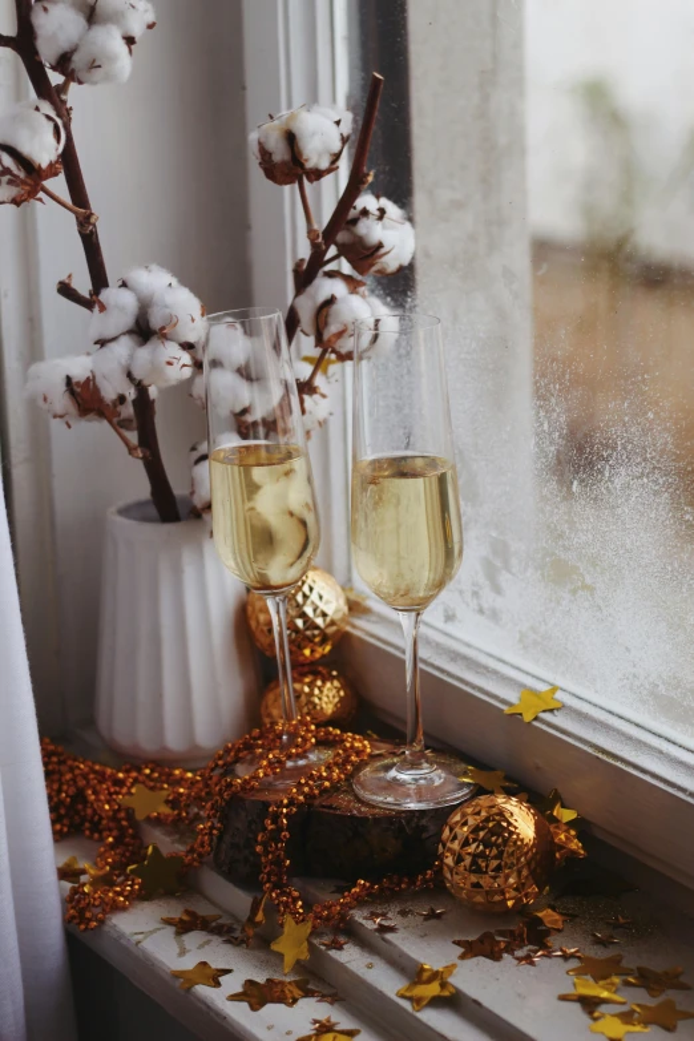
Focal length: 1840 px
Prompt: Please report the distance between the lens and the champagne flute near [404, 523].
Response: 79.6 cm

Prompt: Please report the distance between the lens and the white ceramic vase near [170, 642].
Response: 94.2 cm

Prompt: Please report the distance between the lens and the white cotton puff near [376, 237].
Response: 85.7 cm

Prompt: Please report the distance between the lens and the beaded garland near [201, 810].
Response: 93.2 cm

